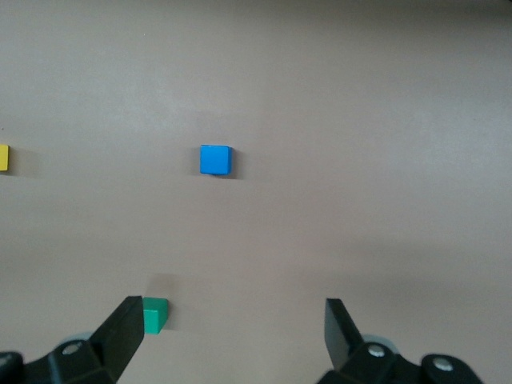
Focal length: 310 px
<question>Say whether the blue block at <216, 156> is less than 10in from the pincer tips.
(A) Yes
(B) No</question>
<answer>B</answer>
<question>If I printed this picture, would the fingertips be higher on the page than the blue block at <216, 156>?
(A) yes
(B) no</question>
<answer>B</answer>
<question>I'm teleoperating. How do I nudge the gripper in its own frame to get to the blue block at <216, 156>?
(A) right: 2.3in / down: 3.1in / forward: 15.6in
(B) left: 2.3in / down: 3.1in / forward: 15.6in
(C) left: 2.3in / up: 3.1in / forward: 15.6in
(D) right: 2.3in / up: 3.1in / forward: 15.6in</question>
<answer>C</answer>
